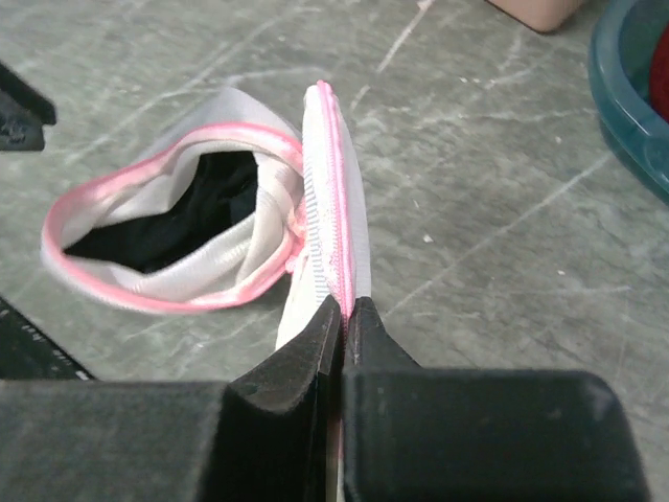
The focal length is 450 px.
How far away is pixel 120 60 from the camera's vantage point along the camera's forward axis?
451mm

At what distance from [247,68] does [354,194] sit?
1.064 ft

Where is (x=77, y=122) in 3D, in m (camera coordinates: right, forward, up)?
(-0.237, 0.436, 0.119)

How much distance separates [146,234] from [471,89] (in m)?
0.28

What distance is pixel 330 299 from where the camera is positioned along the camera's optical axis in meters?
0.13

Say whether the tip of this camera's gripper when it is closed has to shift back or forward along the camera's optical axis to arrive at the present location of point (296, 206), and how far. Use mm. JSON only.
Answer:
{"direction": "forward", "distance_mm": 115}

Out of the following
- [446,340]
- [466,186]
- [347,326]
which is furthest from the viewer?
[466,186]

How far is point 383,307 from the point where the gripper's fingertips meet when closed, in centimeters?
18.3

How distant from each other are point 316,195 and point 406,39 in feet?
1.04

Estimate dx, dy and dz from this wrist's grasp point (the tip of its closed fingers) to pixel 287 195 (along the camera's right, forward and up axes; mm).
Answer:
(-32, 112, 50)

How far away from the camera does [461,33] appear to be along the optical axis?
38.8 centimetres

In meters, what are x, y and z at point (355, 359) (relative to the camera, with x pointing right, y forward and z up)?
(0.004, 0.091, -0.022)

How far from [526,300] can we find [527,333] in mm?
23

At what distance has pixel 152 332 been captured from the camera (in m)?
0.36

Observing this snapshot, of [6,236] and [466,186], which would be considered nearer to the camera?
[466,186]

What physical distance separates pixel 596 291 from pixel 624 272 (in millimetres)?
25

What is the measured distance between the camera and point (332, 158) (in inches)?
5.51

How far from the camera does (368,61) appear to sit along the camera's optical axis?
39.7 cm

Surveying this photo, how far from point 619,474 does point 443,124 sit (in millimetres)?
363

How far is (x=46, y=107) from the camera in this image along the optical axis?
10.60 inches

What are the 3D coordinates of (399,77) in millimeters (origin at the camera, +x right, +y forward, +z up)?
(57, 386, 149)

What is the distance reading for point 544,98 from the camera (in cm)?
35.5

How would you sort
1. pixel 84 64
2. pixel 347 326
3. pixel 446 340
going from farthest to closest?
pixel 84 64 > pixel 446 340 > pixel 347 326

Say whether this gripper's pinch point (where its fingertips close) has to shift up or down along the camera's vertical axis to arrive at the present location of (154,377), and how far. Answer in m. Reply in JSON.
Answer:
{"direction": "down", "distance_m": 0.075}

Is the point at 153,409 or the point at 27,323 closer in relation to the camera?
the point at 153,409

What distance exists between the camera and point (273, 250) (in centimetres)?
28.0

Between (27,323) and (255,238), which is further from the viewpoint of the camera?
(27,323)
